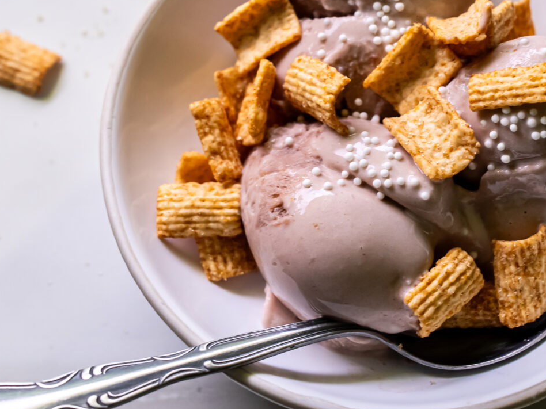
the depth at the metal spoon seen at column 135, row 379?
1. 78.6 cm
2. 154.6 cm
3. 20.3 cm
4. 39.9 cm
3

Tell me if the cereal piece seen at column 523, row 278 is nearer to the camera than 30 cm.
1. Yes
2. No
1

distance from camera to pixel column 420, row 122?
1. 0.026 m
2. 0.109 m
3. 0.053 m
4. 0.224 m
4

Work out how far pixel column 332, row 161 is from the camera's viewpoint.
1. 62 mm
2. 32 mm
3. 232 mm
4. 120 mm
3

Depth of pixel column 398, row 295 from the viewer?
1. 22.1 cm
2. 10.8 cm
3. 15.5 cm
1

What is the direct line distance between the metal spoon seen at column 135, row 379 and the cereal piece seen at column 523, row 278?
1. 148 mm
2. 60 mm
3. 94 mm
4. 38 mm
3

